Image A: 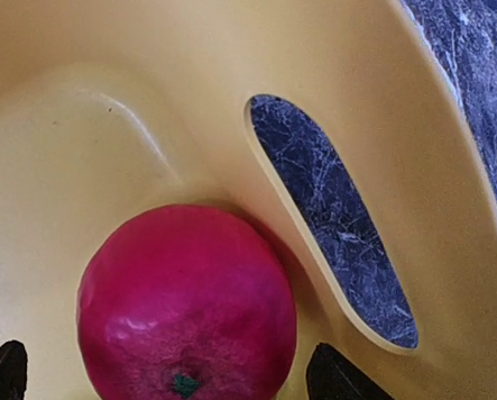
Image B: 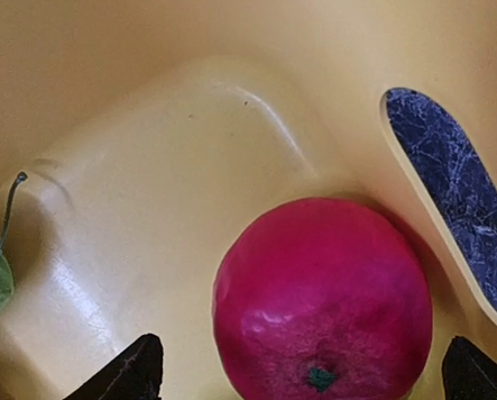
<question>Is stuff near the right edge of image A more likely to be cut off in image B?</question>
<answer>yes</answer>
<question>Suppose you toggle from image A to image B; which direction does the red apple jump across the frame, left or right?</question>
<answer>right</answer>
